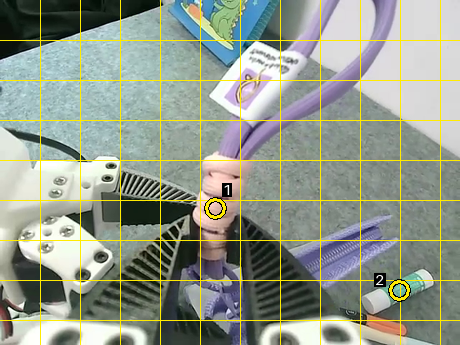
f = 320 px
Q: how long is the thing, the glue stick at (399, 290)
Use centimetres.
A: 8.6 cm
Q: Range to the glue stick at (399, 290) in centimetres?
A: 34.8 cm
